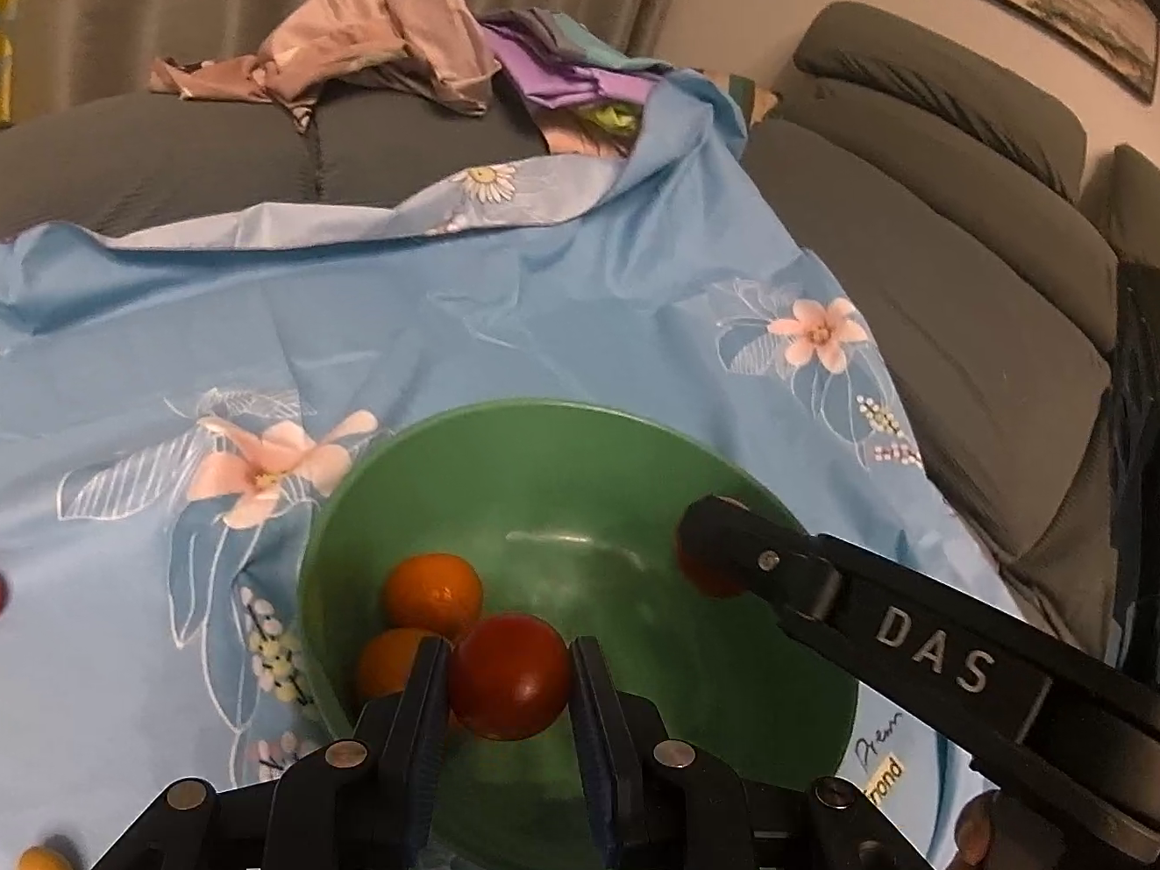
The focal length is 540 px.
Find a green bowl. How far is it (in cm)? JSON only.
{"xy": [562, 500], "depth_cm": 26.9}
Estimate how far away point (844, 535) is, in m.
0.37
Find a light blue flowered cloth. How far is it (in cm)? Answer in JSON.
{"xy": [129, 424], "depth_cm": 27.5}
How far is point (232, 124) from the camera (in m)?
0.37
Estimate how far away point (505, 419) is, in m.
0.24
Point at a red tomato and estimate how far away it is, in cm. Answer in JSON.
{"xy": [508, 673], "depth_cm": 10.7}
